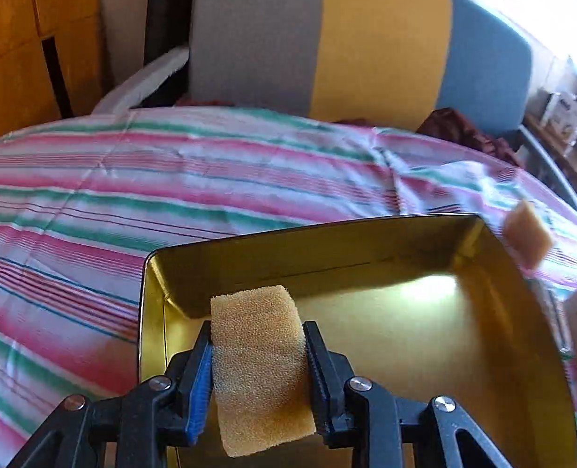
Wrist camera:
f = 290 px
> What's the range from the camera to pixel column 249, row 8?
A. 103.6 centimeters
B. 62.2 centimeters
B. 62.2 centimeters
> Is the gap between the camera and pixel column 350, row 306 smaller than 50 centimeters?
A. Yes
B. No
A. Yes
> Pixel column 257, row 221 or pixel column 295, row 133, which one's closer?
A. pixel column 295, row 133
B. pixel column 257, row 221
B. pixel column 257, row 221
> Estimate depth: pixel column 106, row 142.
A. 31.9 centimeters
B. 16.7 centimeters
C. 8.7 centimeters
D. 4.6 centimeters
A. 31.9 centimeters
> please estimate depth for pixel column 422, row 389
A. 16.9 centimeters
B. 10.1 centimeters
A. 16.9 centimeters
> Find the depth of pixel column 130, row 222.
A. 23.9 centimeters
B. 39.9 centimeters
A. 23.9 centimeters
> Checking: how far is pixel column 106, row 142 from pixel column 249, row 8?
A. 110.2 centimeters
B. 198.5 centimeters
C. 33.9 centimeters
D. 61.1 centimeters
D. 61.1 centimeters
